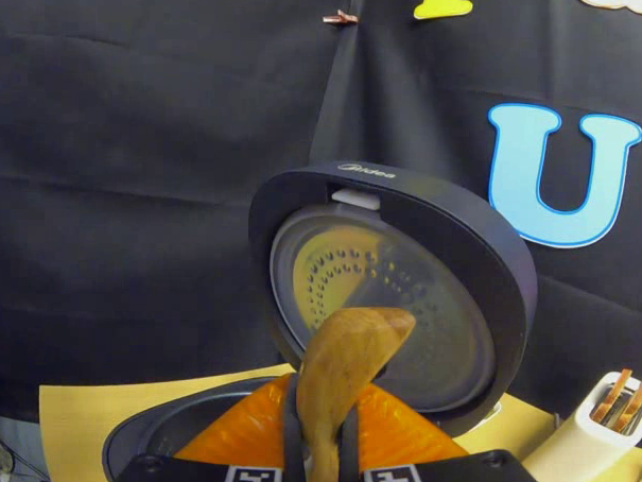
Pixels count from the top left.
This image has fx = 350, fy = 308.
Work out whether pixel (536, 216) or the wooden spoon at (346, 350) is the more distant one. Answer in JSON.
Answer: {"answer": "pixel (536, 216)"}
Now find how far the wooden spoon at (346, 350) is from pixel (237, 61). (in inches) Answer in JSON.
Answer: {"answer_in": 34.8}
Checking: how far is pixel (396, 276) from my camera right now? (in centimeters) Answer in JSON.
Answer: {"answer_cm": 18.7}
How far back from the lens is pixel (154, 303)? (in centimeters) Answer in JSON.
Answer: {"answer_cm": 82.4}
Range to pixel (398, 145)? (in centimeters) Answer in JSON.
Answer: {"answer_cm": 79.2}
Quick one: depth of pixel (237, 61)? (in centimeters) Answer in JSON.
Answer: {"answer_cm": 74.8}
